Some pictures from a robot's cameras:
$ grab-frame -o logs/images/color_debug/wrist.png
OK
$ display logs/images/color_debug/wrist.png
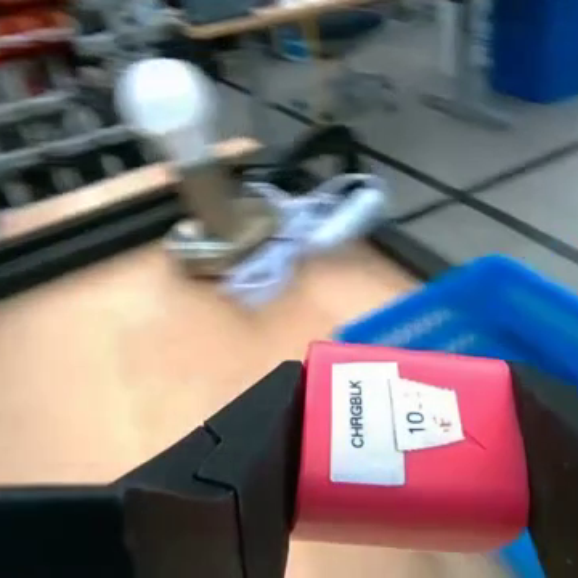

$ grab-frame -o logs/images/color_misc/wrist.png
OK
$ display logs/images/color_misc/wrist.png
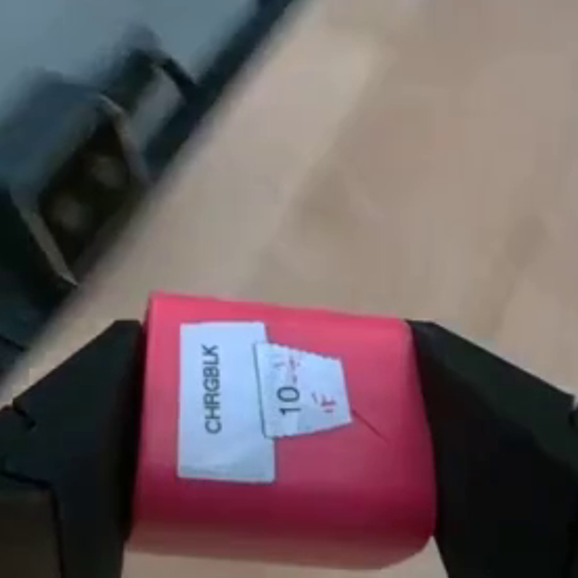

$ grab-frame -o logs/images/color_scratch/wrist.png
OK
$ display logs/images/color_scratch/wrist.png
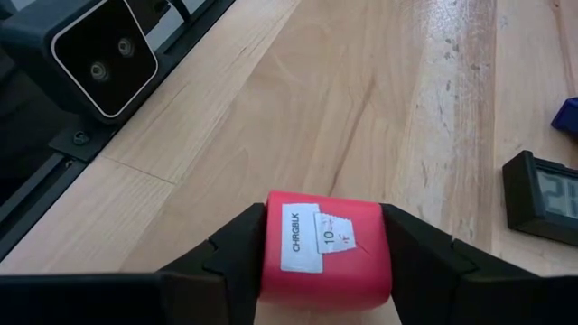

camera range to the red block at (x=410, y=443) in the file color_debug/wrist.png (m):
0.084
